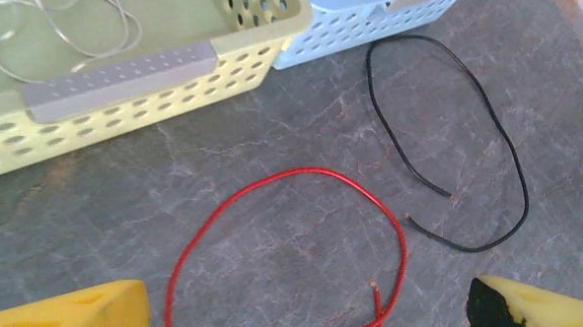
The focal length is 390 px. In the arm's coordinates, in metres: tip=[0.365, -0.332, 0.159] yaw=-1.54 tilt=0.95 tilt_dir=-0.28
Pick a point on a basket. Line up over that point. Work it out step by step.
Basket: pixel (220, 10)
Going straight down, the gripper lands at: (209, 319)
Offset right in the picture: about -0.014 m (as if seen from straight overhead; perspective puts the point's pixel right of the landing spot)
Offset up in the picture: about 0.211 m
Picture right, in the arm's axes = (cos(yaw), sin(yaw)) = (cos(-1.54), sin(-1.54)) = (0.031, -1.000)
Picture up, in the arm's axes = (-sin(yaw), cos(yaw)) = (1.000, 0.031)
Move = offset right * picture right + offset up * picture up = -0.014 * (0.031, -1.000) + 0.211 * (1.000, 0.031) = (0.211, 0.021) m
New position = tip + move = (0.365, -0.332) + (0.211, 0.021) = (0.576, -0.311) m
Length of the move = sqrt(0.211^2 + 0.021^2) = 0.212 m
Lined up before moving (within 0.02 m)? 0.212 >= 0.02, so no
